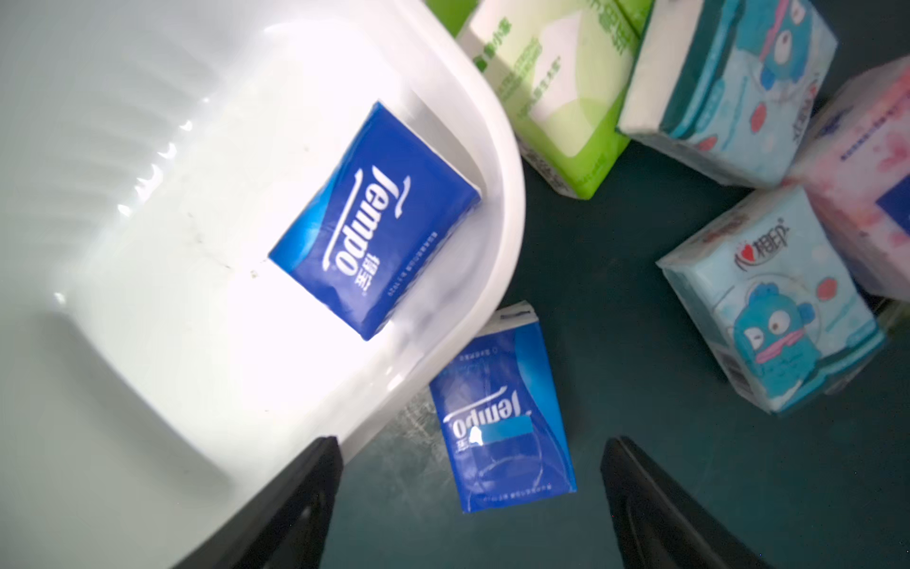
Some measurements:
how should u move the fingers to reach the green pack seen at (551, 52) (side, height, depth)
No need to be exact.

right: 2 cm; up: 10 cm; forward: 6 cm

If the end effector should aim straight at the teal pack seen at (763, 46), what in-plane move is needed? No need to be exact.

right: 9 cm; up: 10 cm

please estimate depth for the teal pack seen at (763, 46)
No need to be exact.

around 10 cm

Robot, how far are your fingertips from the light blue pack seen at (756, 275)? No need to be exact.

around 12 cm

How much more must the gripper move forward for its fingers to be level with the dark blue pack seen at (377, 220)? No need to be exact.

around 4 cm

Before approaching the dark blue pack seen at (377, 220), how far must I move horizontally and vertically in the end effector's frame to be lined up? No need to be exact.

left: 3 cm; up: 6 cm

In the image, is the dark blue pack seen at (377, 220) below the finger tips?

no

